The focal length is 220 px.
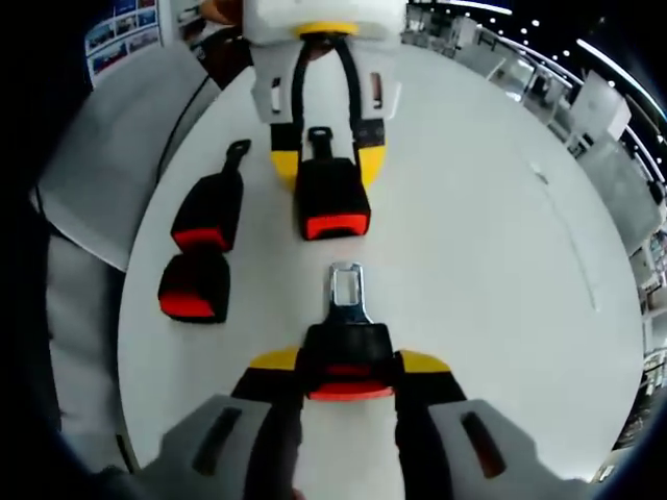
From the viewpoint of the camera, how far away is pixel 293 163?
6.17 inches

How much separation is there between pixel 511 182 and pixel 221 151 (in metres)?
0.400

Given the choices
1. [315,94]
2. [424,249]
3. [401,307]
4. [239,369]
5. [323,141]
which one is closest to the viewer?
[239,369]

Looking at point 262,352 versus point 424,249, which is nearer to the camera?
point 262,352

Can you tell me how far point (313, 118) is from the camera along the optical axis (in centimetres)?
26.6

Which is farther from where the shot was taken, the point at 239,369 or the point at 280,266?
the point at 280,266

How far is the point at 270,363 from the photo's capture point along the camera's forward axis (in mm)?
88

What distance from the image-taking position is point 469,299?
15.5 cm

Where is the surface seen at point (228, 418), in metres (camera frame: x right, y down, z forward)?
(-0.035, 0.052, 0.049)

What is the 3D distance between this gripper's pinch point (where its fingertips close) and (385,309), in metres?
0.043

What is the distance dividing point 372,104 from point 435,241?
12.2 centimetres

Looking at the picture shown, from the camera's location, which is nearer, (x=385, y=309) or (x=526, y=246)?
(x=385, y=309)

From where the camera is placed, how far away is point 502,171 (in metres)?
0.248

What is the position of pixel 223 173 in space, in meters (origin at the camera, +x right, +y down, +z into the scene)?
(-0.107, -0.074, 0.171)

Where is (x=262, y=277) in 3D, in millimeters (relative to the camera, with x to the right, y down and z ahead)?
(-58, 17, 155)

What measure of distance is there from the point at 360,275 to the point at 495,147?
1.163 ft

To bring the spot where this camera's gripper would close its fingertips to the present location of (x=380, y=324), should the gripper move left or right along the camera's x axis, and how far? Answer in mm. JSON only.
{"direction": "right", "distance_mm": 20}

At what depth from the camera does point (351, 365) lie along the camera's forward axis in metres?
0.106

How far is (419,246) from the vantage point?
175 mm

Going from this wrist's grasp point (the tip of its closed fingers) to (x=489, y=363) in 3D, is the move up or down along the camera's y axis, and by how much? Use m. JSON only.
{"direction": "down", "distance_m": 0.024}

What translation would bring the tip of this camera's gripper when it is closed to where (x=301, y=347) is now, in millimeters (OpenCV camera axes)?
(-29, -1, 8)

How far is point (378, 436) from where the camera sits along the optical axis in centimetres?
10.6

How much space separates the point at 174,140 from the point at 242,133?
0.453 feet

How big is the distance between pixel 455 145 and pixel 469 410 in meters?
0.325

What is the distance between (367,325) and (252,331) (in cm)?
7.7

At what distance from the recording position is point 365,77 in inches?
4.38

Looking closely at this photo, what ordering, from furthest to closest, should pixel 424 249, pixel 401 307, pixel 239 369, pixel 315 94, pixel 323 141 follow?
pixel 315 94, pixel 323 141, pixel 424 249, pixel 401 307, pixel 239 369
